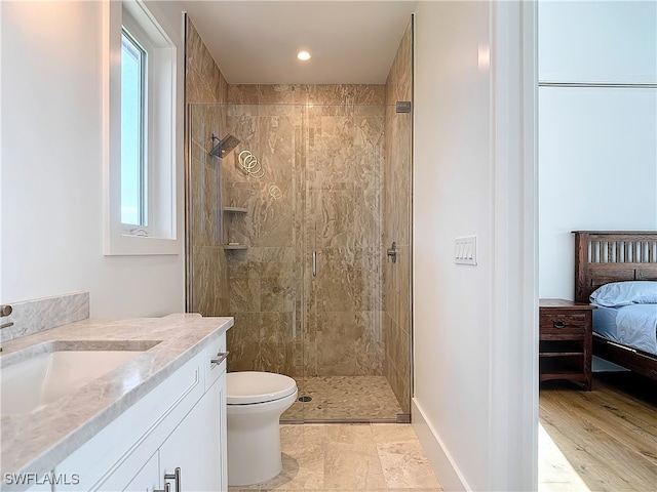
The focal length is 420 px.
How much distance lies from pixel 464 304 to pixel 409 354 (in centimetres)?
105

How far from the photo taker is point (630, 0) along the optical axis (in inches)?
132

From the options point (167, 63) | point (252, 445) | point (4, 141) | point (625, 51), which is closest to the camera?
point (4, 141)

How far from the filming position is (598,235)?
339 centimetres

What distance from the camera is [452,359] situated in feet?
5.84

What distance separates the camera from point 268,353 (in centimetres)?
299

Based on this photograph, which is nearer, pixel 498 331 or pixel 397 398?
pixel 498 331

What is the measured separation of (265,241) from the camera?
2.97m

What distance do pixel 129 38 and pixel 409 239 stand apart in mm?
1864

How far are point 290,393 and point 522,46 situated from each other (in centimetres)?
169

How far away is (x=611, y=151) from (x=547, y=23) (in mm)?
1170

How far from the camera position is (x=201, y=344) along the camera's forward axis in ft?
3.72

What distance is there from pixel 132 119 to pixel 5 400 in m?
1.59

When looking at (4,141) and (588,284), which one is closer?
(4,141)

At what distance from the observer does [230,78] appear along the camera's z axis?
3.56 meters

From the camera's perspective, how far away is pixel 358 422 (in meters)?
2.56

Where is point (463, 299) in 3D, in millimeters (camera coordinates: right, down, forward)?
(524, 209, 1624)

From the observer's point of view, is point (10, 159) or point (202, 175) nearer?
point (10, 159)

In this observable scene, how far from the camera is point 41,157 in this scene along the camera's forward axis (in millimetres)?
1272

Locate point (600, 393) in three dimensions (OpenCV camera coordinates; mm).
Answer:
(1937, 1051, 2982)

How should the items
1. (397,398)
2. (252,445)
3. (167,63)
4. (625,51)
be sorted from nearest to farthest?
(252,445) < (167,63) < (397,398) < (625,51)

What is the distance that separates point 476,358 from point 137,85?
211 centimetres

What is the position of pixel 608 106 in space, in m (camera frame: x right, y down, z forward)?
(2.29, -1.15, 3.43)
